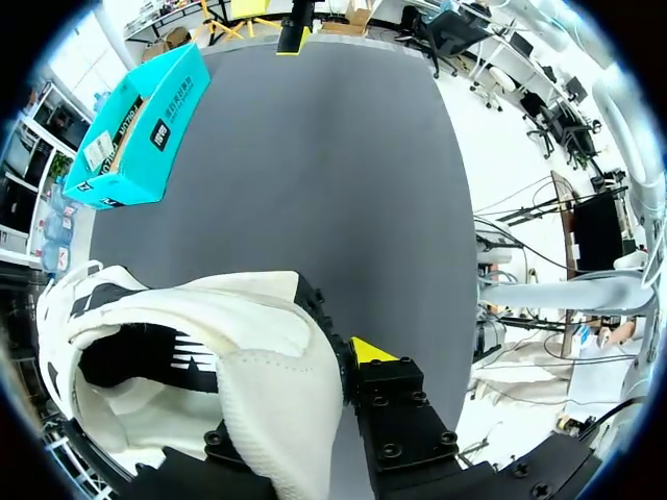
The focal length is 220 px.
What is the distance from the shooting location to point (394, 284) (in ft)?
1.240

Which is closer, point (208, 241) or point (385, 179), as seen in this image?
point (208, 241)

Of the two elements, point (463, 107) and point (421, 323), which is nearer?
point (421, 323)

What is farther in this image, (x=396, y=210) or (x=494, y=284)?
(x=494, y=284)

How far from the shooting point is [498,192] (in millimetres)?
1333

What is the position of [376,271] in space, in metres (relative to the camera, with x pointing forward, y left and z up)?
(0.378, -0.078, -0.027)

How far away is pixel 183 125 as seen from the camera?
36.8 centimetres

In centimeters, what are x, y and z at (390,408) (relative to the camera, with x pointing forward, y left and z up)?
(6.1, -2.0, -5.3)

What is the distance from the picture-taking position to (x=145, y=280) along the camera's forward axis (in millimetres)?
335

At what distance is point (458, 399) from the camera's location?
35.8 centimetres

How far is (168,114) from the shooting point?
0.297 m

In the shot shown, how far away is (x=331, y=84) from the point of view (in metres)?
0.429

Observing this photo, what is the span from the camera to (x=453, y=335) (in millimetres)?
375

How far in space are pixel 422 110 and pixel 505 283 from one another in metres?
0.755

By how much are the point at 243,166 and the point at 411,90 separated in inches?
19.26

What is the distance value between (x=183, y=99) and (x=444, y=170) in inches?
24.87

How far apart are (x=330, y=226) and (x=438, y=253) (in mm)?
213
